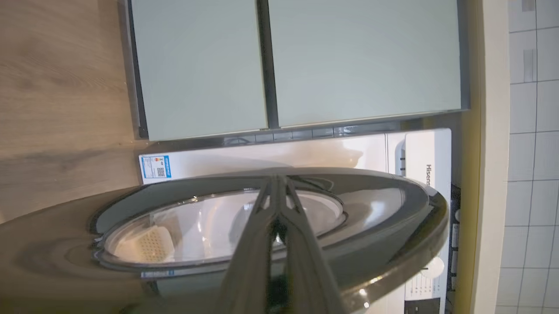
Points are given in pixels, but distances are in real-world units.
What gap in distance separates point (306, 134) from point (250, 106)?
5.86 inches

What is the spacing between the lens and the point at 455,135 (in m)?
0.421

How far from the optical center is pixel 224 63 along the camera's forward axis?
0.513 m

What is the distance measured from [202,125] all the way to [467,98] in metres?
0.578

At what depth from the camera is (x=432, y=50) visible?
0.391m

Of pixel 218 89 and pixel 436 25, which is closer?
pixel 436 25

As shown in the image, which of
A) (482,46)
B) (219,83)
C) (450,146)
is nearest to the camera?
(482,46)

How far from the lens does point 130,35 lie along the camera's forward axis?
58.3cm

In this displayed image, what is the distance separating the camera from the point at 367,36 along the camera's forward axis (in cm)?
41.8

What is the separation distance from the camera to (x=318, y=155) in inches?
18.74

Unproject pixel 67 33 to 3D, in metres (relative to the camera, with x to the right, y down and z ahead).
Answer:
(-0.552, -0.311, 0.515)

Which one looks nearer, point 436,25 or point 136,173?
point 436,25

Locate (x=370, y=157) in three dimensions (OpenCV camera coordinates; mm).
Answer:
(191, 10, 446)

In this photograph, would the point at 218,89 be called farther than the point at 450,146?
Yes

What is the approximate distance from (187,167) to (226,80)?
259 millimetres

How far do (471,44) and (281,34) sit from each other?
364mm

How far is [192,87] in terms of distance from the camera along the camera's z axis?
54.7 centimetres

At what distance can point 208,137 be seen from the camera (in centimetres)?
57.2

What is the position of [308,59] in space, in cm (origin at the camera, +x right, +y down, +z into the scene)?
(6.4, -20.1, 45.6)

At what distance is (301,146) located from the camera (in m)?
0.487

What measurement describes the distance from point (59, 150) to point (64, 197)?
11.3cm

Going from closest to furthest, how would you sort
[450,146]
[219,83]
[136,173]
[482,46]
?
[482,46]
[450,146]
[219,83]
[136,173]

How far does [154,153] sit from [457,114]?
752 millimetres
